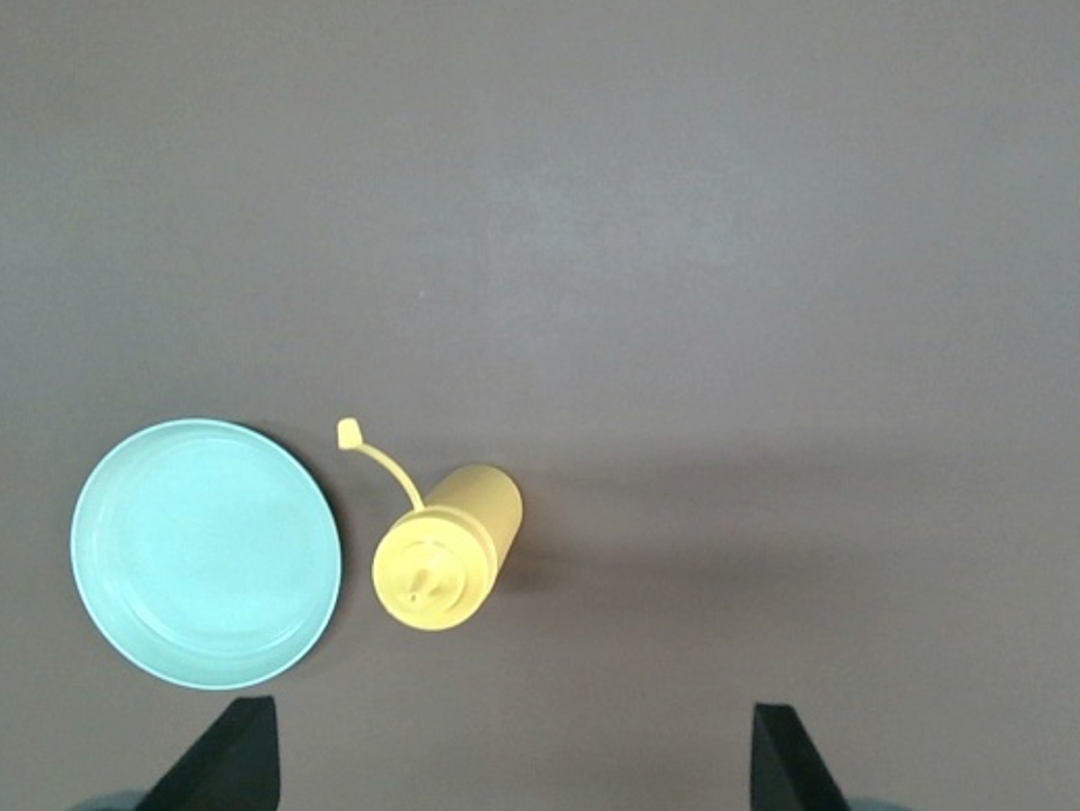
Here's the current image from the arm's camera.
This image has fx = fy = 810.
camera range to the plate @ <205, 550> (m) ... 0.592
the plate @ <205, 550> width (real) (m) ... 0.197
